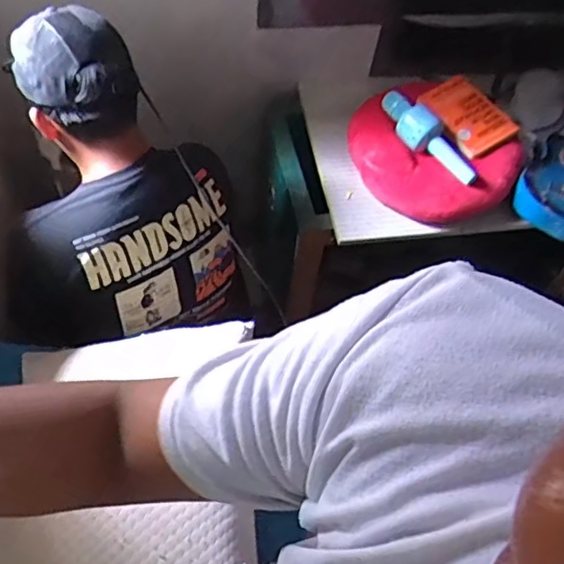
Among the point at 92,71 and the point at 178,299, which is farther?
the point at 178,299

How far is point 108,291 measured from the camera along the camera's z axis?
3.360 ft

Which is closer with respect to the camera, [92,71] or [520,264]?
[92,71]

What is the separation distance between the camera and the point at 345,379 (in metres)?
0.270

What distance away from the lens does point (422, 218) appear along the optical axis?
4.055 ft

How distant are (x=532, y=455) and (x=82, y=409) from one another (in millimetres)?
292

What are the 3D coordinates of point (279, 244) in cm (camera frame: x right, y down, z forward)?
(-0.6, -8.7, 137.7)

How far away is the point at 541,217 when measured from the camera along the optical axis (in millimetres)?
1190

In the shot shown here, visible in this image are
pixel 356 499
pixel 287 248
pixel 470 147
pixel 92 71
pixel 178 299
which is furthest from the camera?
pixel 287 248

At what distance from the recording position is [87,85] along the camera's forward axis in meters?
0.910

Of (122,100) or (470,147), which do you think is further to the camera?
(470,147)

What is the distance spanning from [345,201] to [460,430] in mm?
1030

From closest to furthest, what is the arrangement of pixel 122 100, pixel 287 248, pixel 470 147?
pixel 122 100 < pixel 470 147 < pixel 287 248

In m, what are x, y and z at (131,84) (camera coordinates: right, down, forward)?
(-0.246, -0.322, 0.968)

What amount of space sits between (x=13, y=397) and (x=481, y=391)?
302 mm

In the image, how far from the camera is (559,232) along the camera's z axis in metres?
1.218

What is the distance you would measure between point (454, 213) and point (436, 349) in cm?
102.8

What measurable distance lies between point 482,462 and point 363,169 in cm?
105.7

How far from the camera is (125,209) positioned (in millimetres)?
1007

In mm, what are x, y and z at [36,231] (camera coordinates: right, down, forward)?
(-405, -83, 979)

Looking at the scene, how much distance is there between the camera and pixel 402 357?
0.257 metres

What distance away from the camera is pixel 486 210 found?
122.2 centimetres

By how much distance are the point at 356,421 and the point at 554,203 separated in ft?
3.540
